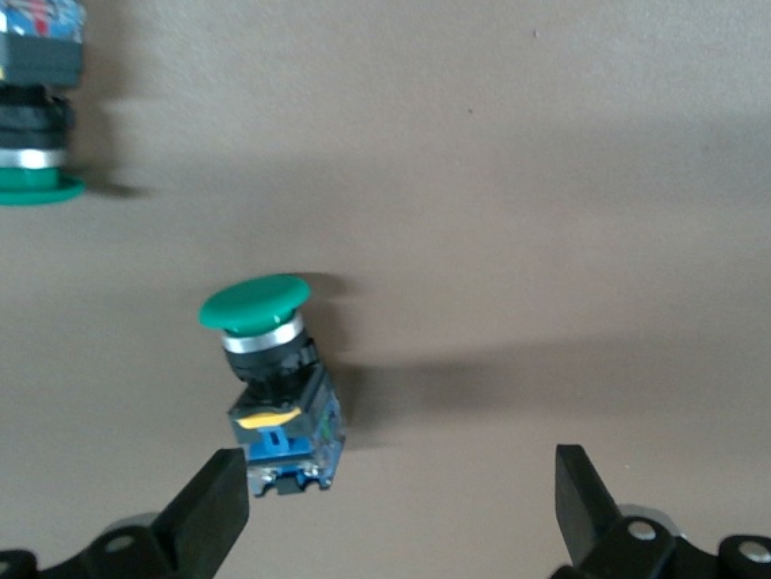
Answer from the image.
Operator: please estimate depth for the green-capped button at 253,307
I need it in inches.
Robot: 7.1 inches
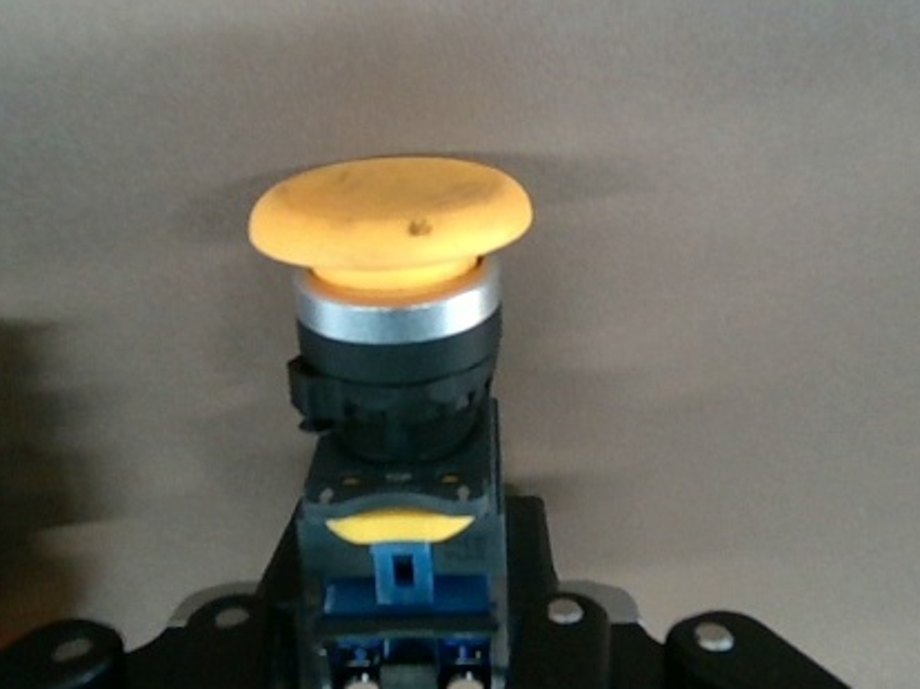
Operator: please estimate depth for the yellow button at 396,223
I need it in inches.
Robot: 4.4 inches
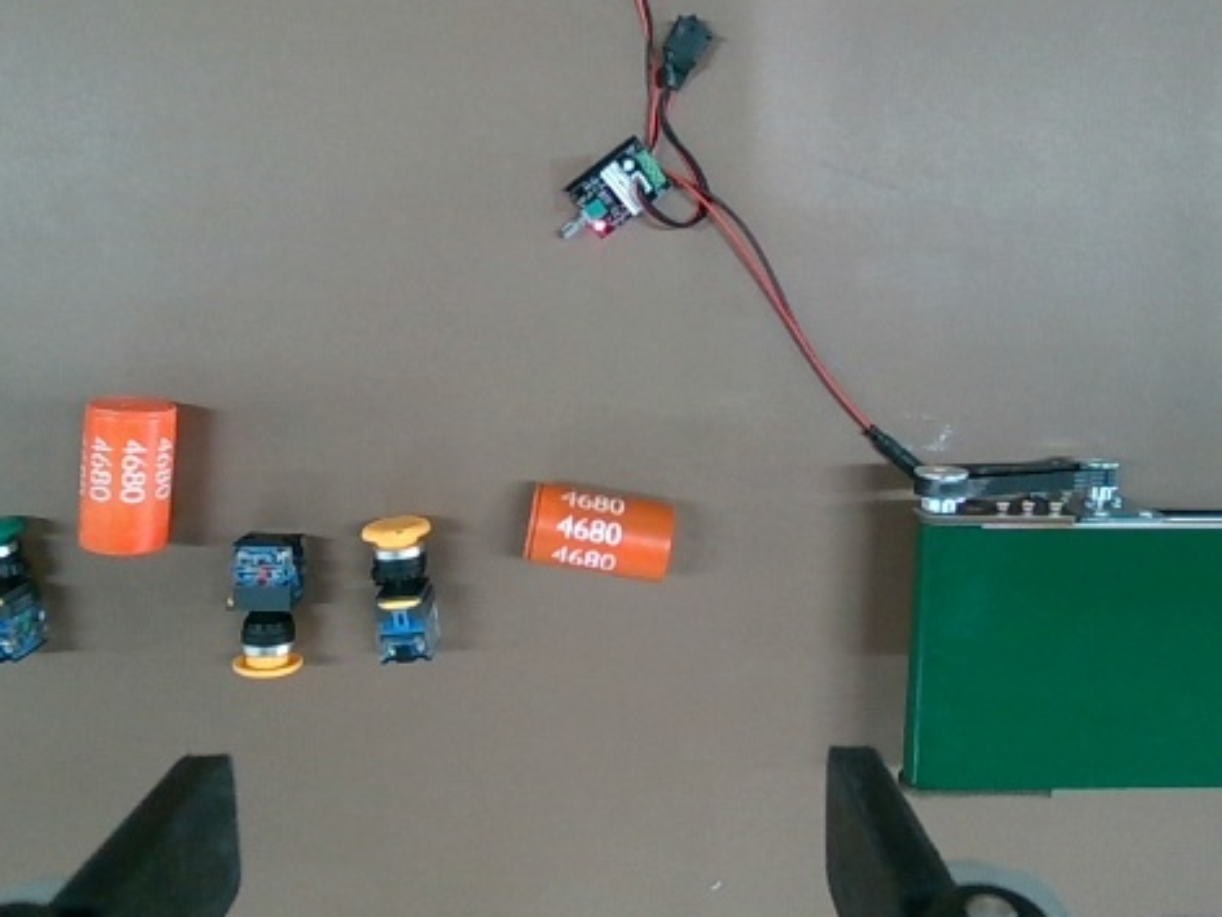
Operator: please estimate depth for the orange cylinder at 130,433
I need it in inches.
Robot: 21.2 inches
